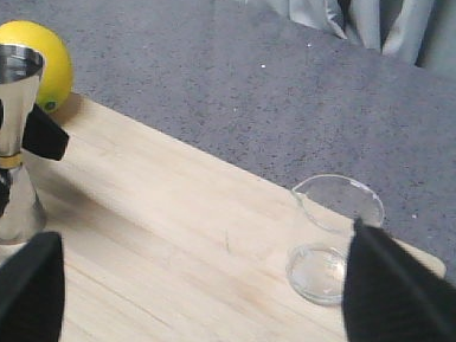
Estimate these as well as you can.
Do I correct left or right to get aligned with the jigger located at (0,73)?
Left.
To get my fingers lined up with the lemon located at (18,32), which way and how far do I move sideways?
0.148 metres to the left.
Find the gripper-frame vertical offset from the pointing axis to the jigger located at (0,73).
0.020 metres down.
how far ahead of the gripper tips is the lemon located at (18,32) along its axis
~0.350 metres.
